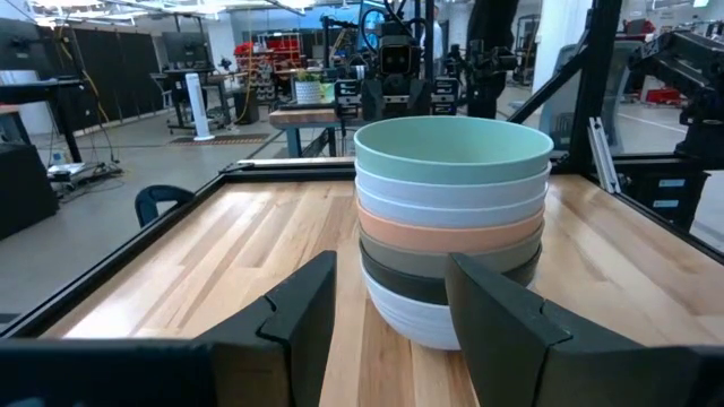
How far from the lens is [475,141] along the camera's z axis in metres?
0.34

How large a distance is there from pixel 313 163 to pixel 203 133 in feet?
16.80

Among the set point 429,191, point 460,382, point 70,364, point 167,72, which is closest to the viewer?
point 70,364

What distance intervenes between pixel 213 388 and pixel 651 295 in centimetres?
46.9

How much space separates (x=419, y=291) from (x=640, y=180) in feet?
2.35

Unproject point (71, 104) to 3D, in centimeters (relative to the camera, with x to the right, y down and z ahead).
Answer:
(-302.7, -105.9, 374.5)

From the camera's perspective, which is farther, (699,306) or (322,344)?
(699,306)

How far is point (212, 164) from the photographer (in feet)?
13.86

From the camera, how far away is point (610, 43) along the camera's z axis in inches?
25.16

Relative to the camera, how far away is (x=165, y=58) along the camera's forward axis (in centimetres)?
542.8

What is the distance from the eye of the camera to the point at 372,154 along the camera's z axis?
24.3 centimetres

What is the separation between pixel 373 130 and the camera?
0.32 metres

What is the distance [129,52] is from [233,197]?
19.780 feet

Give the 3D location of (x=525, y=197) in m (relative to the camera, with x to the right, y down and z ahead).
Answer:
(0.108, -0.006, 0.246)

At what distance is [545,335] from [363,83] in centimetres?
50.7

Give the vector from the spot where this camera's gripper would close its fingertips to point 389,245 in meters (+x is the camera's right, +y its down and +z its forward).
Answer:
(0.008, 0.009, 0.152)

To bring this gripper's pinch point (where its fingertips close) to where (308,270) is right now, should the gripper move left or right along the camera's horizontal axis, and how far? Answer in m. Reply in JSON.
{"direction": "left", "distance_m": 0.024}

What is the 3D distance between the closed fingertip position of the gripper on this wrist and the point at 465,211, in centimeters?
13.8

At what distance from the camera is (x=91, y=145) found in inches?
189.55

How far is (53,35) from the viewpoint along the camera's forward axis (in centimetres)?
361.0

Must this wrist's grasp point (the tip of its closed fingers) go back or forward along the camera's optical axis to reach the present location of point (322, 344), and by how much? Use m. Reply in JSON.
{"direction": "back", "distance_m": 0.025}

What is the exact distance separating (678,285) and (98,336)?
1.981 ft

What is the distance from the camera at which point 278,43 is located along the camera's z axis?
5.26m

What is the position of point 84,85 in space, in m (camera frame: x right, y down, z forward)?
(-2.887, -1.253, 3.730)

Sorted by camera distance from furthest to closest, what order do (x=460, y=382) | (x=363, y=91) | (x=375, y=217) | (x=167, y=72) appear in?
(x=167, y=72)
(x=363, y=91)
(x=460, y=382)
(x=375, y=217)

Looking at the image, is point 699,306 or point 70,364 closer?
point 70,364
